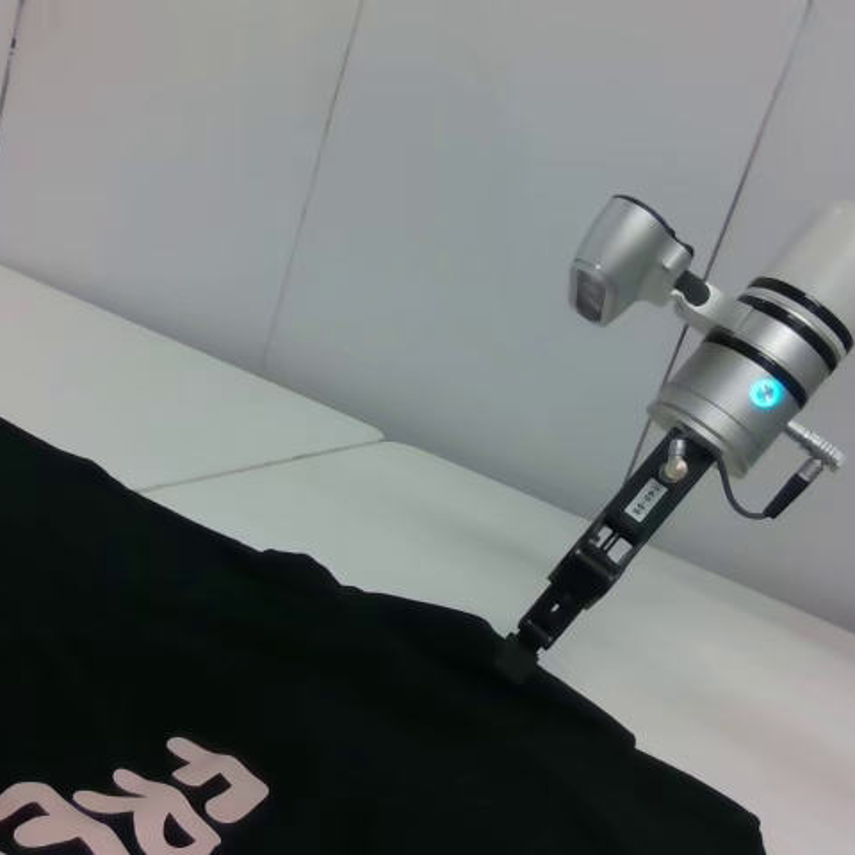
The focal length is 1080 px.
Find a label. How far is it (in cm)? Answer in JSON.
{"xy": [651, 494], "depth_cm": 50.6}
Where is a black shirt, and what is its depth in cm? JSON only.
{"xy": [13, 658], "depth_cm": 45.0}
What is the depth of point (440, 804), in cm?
43.2
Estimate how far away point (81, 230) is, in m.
1.161
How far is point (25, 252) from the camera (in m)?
1.194
